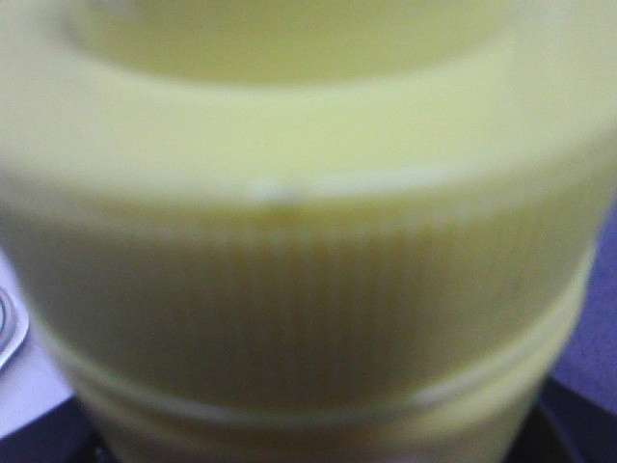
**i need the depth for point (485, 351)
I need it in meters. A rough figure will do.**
0.17 meters.

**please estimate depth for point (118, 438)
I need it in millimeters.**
67 millimeters.

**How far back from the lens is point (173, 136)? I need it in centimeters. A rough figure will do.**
23 centimeters.

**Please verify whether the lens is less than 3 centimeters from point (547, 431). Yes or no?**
No.

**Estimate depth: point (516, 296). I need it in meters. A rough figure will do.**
0.23 meters.

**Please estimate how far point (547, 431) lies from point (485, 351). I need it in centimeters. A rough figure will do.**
11 centimeters.

